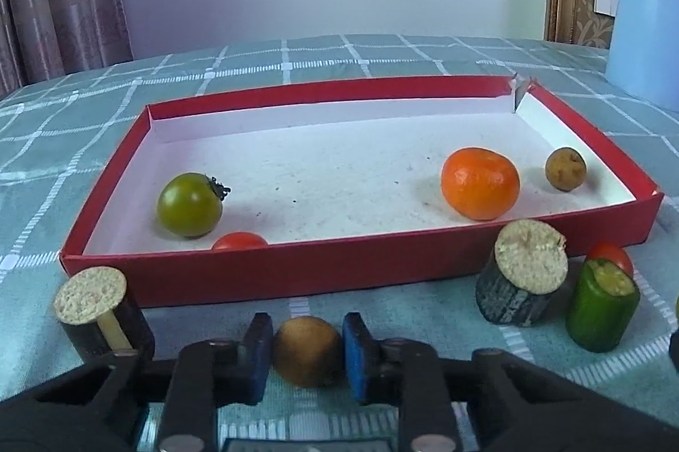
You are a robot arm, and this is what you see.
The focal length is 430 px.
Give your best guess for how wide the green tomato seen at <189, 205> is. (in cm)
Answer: I'd say 3.4cm.
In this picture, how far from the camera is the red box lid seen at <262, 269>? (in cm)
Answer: Roughly 17.4cm from the viewpoint.
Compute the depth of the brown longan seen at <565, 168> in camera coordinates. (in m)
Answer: Close to 0.231m.
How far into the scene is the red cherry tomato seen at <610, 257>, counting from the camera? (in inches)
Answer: 6.3in.
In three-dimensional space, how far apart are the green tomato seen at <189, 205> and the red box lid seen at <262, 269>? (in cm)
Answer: ~6.2cm
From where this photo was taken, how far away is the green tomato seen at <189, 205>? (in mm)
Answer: Roughly 210mm from the viewpoint.
